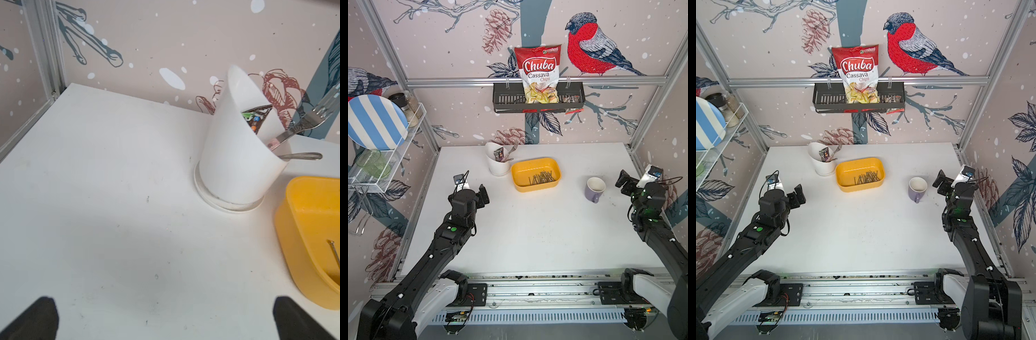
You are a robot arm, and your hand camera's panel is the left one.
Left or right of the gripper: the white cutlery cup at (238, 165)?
right
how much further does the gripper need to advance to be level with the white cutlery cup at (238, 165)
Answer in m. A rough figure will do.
0.20 m
